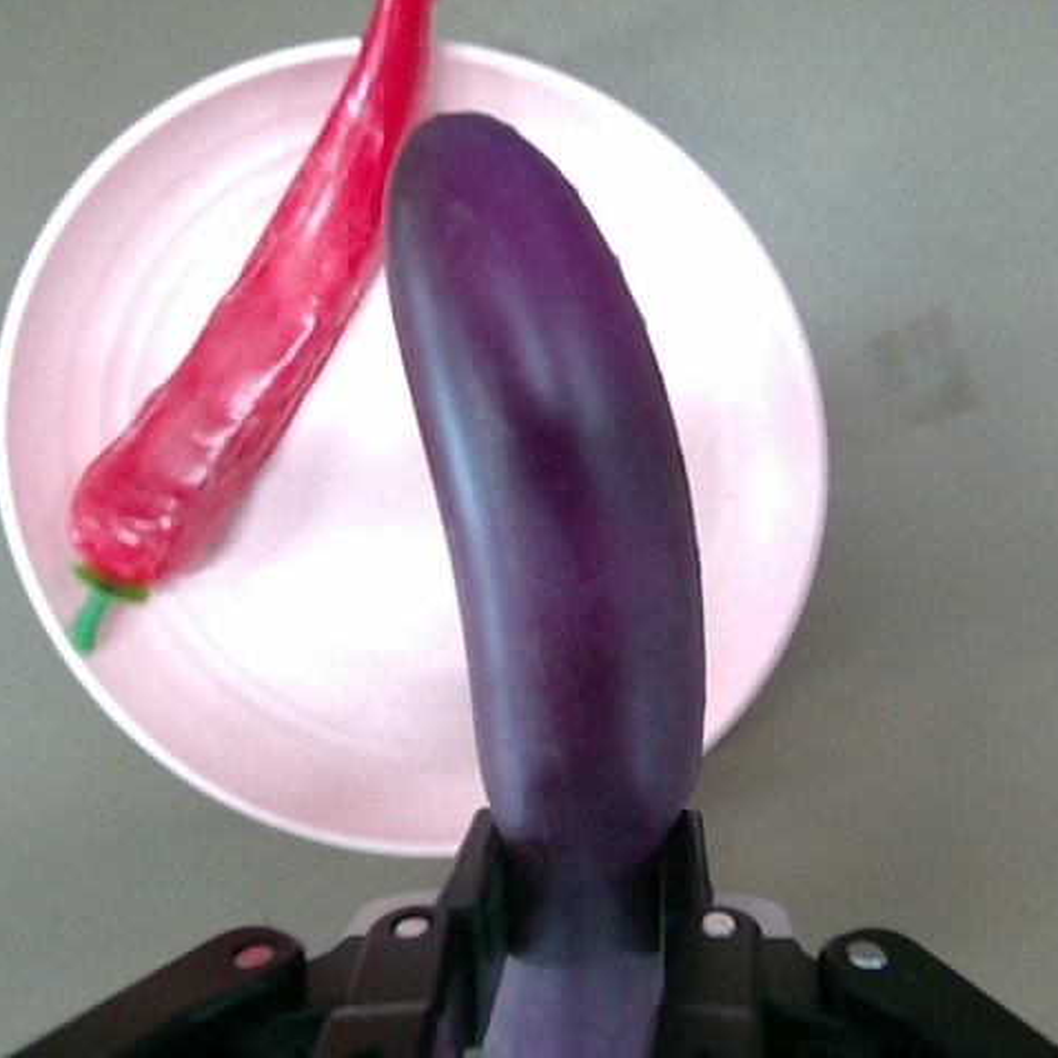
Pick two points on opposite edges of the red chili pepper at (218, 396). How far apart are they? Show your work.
Actual size ≈ 16.2 cm
Opposite edges: (71, 636), (427, 56)
Apparent size = √((427 − 71)² + (636 − 56)²) = 681 px
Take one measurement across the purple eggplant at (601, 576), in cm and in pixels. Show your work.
Actual size ≈ 3.4 cm
Opposite edges: (458, 596), (698, 564)
Apparent size = √((698 − 458)² + (596 − 564)²) = 242 px
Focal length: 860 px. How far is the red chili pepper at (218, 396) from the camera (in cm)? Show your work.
Depth = focal length × actual size ÷ apparent size = 860 × 16.2 ÷ 681 = 20.5 cm
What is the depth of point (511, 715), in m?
0.123
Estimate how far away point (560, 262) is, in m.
0.107
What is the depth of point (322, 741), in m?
0.238
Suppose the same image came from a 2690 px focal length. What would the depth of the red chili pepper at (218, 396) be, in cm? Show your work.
Depth = focal length × actual size ÷ apparent size = 2690 × 16.2 ÷ 681 = 64.0 cm
